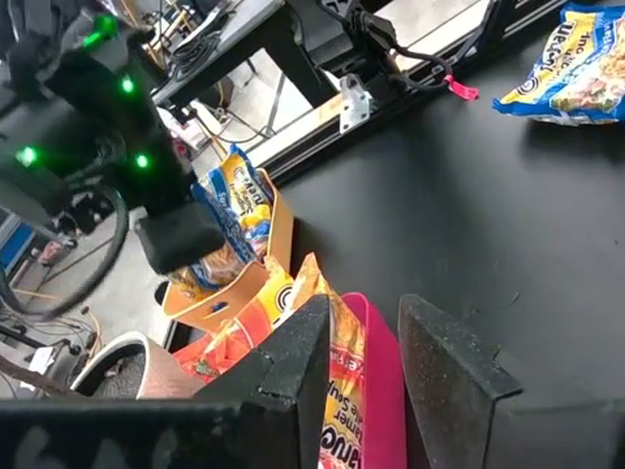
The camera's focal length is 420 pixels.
Estimate the distance between the camera and the loose blue-and-yellow packet at (x=595, y=59).
36 cm
Check if the point at (x=194, y=133) is closer to camera than the red bin at (x=371, y=378). Answer yes or no.
no
How far back from the point at (x=525, y=134) is the point at (x=133, y=262) along the optical axis?
311 cm
From this vantage point, how far off is the point at (x=583, y=103)?
34 cm
Out of the point at (x=340, y=176) and the point at (x=371, y=426), which is closer in?
the point at (x=371, y=426)
Is the point at (x=78, y=322) out past 200 cm from the camera? Answer yes or no.
yes
how far apart the red bin at (x=371, y=378) and the point at (x=583, y=103)
28 cm
